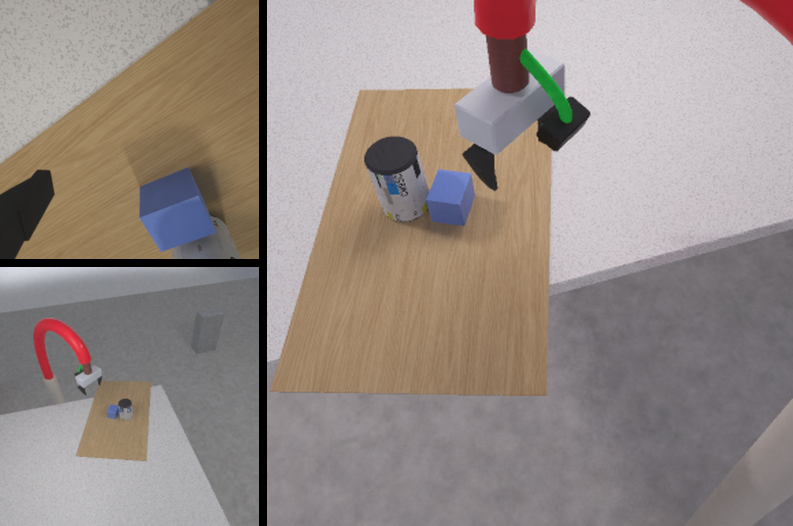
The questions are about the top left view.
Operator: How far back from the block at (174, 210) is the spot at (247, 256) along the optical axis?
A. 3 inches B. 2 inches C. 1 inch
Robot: A
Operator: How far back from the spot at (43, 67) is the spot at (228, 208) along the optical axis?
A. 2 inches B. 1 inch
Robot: A
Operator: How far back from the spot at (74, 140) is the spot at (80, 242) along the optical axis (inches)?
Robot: 2 inches.
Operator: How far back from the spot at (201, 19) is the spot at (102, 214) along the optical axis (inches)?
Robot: 3 inches.
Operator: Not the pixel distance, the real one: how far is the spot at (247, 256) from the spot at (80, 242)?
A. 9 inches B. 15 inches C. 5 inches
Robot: A
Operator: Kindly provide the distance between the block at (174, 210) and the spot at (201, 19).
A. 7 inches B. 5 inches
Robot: A
